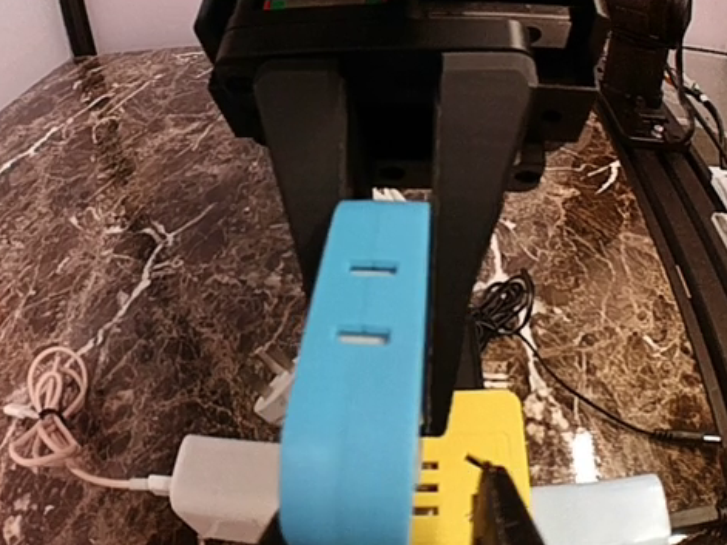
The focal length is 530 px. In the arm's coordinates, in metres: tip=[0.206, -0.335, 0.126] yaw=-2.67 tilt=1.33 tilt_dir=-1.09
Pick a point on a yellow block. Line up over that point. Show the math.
Yellow block: at (486, 417)
Going straight down, the gripper lands at: (368, 507)
Gap right in the picture: about 0.032 m
Gap up in the picture: about 0.033 m
Picture right, in the arm's axes = (cos(yaw), sin(yaw)) = (cos(-2.67), sin(-2.67)) = (-0.891, -0.454)
Picture up, in the arm's axes = (-sin(yaw), cos(yaw)) = (0.454, -0.891)
Move = gap right * picture right + gap up * picture up = 0.032 * (-0.891, -0.454) + 0.033 * (0.454, -0.891) = (-0.014, -0.044) m
Target = tip + move = (0.206, -0.335) + (-0.014, -0.044) = (0.192, -0.379) m
Length of the move = sqrt((-0.014)^2 + (-0.044)^2) = 0.046 m
Lined up before moving (within 0.02 m)? 0.046 >= 0.02, so no
